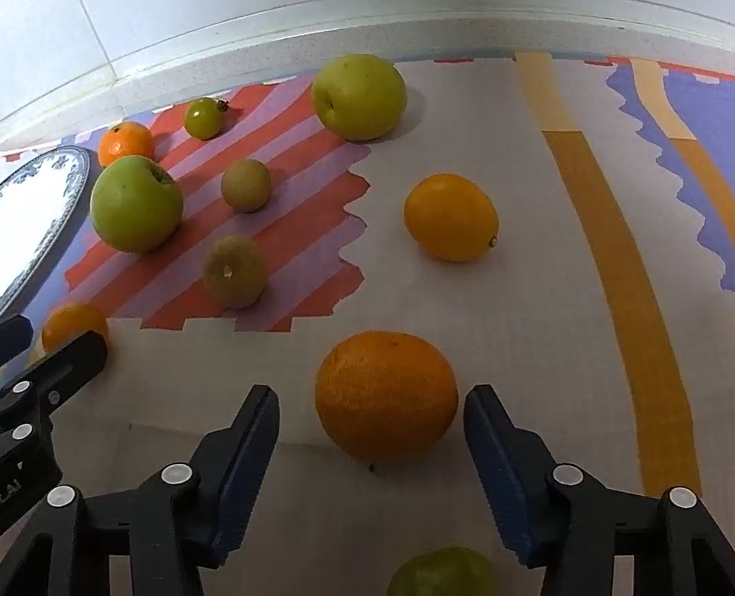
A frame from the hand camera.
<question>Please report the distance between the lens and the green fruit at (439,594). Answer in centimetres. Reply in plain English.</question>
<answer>The z-distance from the camera to the green fruit at (439,594) is 8.3 cm.</answer>
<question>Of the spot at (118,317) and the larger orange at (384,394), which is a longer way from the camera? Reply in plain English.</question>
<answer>Of the spot at (118,317) and the larger orange at (384,394), the one with the larger depth is the spot at (118,317).</answer>
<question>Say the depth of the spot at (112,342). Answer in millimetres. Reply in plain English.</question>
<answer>The camera sees the spot at (112,342) at a depth of 172 mm.</answer>
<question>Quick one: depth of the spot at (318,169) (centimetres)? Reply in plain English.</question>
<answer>From the lens, the spot at (318,169) is about 21.4 cm away.</answer>
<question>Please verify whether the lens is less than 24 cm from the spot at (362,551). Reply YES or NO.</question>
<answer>YES.</answer>
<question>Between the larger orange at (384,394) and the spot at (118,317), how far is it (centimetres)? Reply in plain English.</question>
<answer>As the crow flies, the spot at (118,317) to the larger orange at (384,394) is 14.8 cm.</answer>
